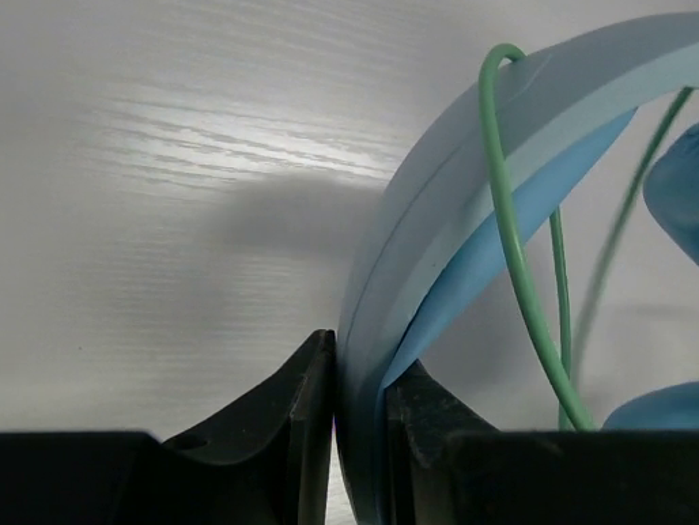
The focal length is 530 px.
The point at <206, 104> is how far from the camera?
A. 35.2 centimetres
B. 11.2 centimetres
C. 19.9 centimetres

C. 19.9 centimetres

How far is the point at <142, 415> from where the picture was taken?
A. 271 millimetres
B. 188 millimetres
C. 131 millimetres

B. 188 millimetres

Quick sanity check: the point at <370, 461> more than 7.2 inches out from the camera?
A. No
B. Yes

A. No

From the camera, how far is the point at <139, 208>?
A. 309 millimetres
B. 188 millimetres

B. 188 millimetres

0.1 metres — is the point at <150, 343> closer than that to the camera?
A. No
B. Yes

A. No

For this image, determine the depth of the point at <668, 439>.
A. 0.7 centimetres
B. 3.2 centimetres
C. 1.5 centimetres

B. 3.2 centimetres

